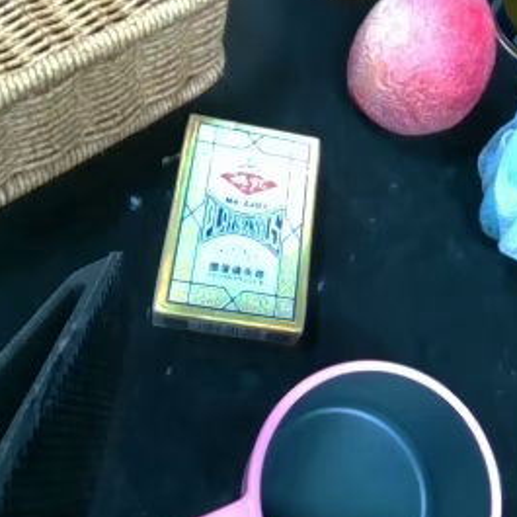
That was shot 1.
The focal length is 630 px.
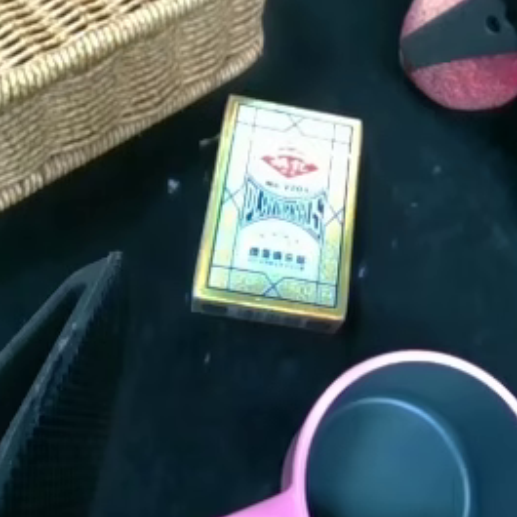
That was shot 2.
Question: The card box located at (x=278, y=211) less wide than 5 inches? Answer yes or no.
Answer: yes

